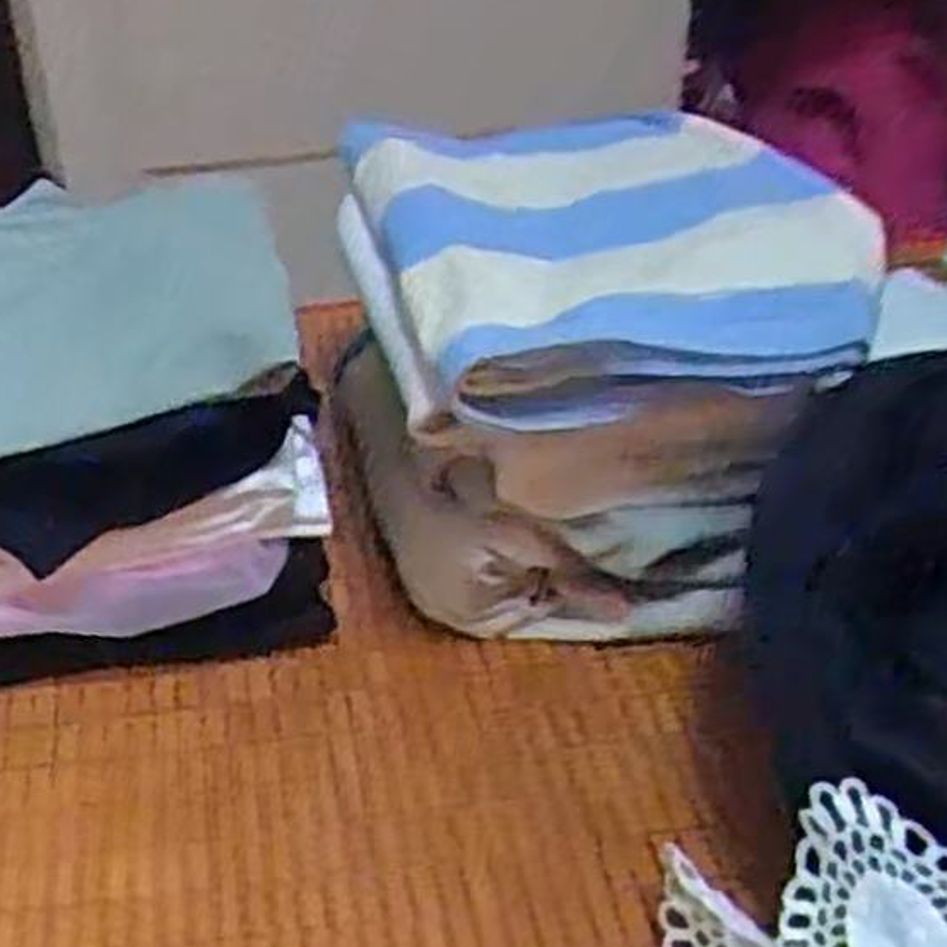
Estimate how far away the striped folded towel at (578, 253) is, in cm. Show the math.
Edges: (354, 284), (886, 256)
True size ≈ 32.4 cm
Size in the image = √((886 − 354)² + (284 − 256)²) = 533 px
Focal length ≈ 1310 px
Distance = focal length × true size / size in the image = 1310 × 32.4 / 533 = 79.6 cm
